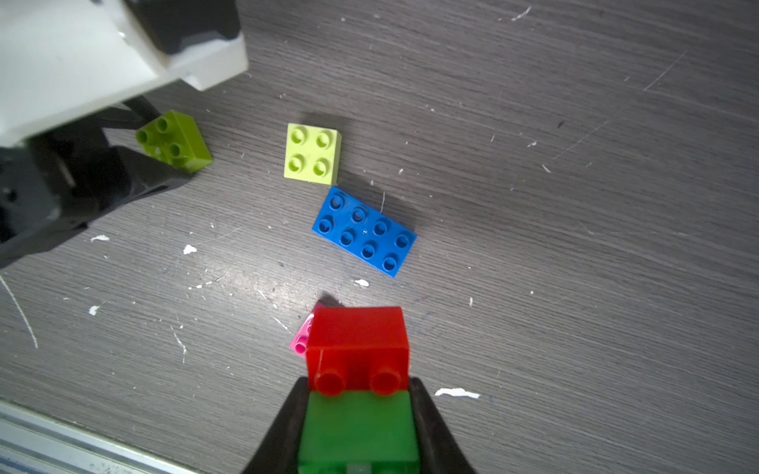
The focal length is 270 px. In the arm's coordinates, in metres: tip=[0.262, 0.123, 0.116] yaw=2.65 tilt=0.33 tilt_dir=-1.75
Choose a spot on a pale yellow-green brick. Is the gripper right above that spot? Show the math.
Pale yellow-green brick: at (313, 153)
Spot straight below the gripper: (383, 289)
Offset right in the image ≈ -0.045 m
Offset up in the image ≈ 0.089 m
Image right, in the arm's axes = (cos(yaw), sin(yaw)) = (cos(2.65), sin(2.65)) = (-0.882, 0.472)
Image up, in the arm's axes = (-sin(yaw), cos(yaw)) = (-0.472, -0.882)
Move = offset right × image right + offset up × image up = -0.045 × (-0.882, 0.472) + 0.089 × (-0.472, -0.882) = (-0.002, -0.100) m
Goal = tip + move = (0.262, 0.123) + (-0.002, -0.100) = (0.260, 0.023) m
Length of the move = √((-0.002)² + (-0.100)²) = 0.100 m
Lined up (within 0.02 m)? 0.100 ≥ 0.02, so no
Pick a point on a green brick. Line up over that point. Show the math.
Green brick: at (357, 427)
Spot straight below the gripper: (383, 289)
Offset right in the image ≈ -0.001 m
Offset up in the image ≈ 0.006 m, after correcting for the viewing angle (in raw pixels, the point is below the landing spot)
Image right, in the arm's axes = (cos(yaw), sin(yaw)) = (cos(2.65), sin(2.65)) = (-0.882, 0.472)
Image up, in the arm's axes = (-sin(yaw), cos(yaw)) = (-0.472, -0.882)
Move = offset right × image right + offset up × image up = -0.001 × (-0.882, 0.472) + 0.006 × (-0.472, -0.882) = (-0.002, -0.006) m
Goal = tip + move = (0.262, 0.123) + (-0.002, -0.006) = (0.260, 0.117) m
Length of the move = √((-0.002)² + (-0.006)²) = 0.006 m
Already lined up (within 0.02 m)? 0.006 < 0.02, so yes
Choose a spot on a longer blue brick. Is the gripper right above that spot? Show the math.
Longer blue brick: at (363, 230)
Spot straight below the gripper: (383, 289)
Offset right in the image ≈ -0.013 m
Offset up in the image ≈ 0.044 m
Image right, in the arm's axes = (cos(yaw), sin(yaw)) = (cos(2.65), sin(2.65)) = (-0.882, 0.472)
Image up, in the arm's axes = (-sin(yaw), cos(yaw)) = (-0.472, -0.882)
Move = offset right × image right + offset up × image up = -0.013 × (-0.882, 0.472) + 0.044 × (-0.472, -0.882) = (-0.009, -0.045) m
Goal = tip + move = (0.262, 0.123) + (-0.009, -0.045) = (0.253, 0.078) m
Length of the move = √((-0.009)² + (-0.045)²) = 0.046 m
Lined up (within 0.02 m)? 0.046 ≥ 0.02, so no
